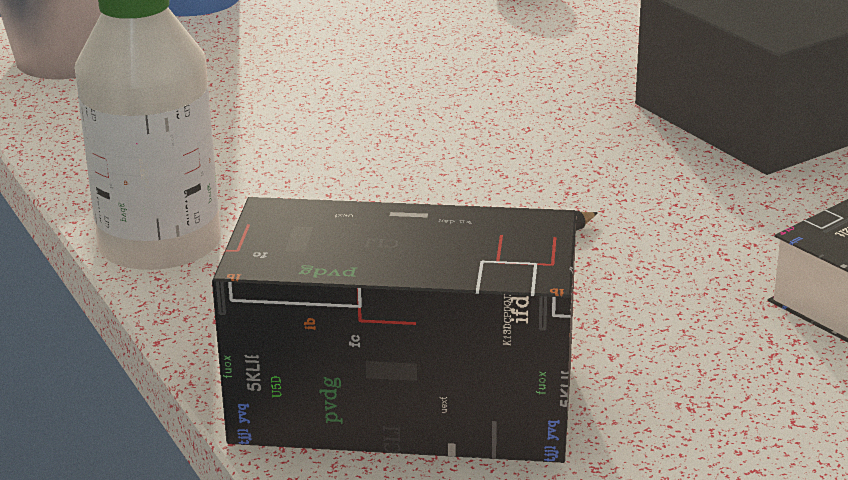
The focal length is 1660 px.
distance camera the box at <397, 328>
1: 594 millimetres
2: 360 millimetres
1
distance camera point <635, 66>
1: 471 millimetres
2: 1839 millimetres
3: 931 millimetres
3
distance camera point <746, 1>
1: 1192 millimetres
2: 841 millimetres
2
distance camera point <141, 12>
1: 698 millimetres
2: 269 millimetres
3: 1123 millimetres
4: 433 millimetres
1
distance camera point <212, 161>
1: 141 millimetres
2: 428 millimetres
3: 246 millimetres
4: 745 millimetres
4
